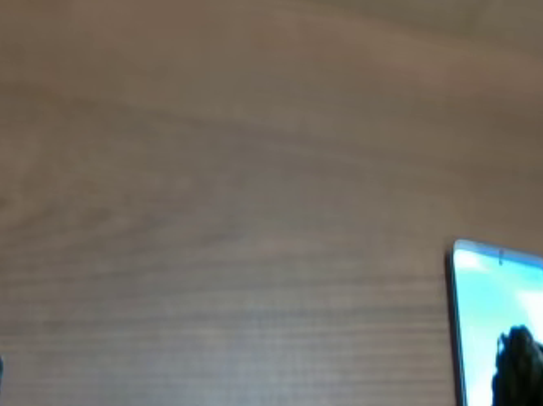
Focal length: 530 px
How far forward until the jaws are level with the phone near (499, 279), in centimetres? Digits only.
21.8
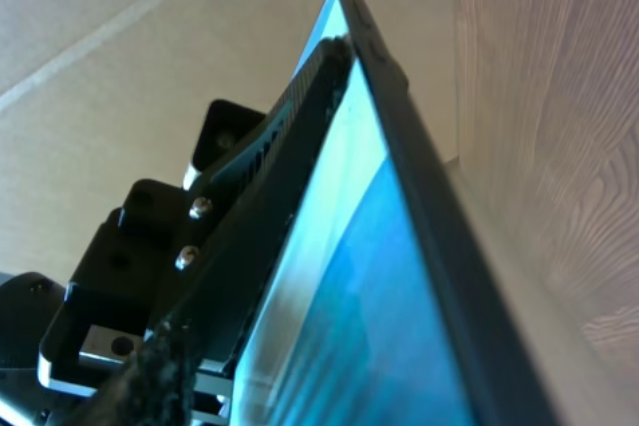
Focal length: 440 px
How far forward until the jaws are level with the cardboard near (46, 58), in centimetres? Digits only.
33.7
